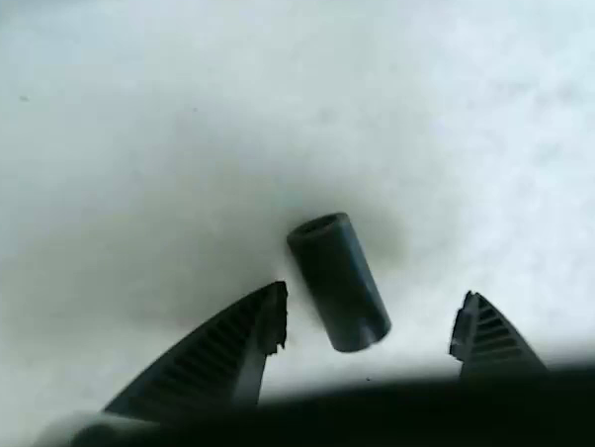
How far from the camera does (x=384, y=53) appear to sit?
0.130 meters

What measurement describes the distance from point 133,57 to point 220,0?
26 mm

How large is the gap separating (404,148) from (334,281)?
1.89 inches

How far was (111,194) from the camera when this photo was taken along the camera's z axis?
0.110 meters

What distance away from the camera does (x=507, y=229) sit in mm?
150

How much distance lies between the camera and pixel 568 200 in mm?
158

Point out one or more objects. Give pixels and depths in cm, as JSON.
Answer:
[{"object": "sleeve", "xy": [339, 283], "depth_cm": 11.6}]

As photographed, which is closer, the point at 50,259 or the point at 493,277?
the point at 50,259

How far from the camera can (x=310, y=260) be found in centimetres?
11.6

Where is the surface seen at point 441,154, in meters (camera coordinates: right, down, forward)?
(0.045, -0.022, 0.139)

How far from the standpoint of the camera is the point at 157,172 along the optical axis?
0.113 metres

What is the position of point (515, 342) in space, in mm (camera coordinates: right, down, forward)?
(49, 27, 100)

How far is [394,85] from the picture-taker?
13.2 centimetres

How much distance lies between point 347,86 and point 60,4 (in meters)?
0.073

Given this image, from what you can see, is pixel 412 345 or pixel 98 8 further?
pixel 412 345

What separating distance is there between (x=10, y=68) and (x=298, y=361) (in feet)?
0.337

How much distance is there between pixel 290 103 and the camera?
0.122 meters
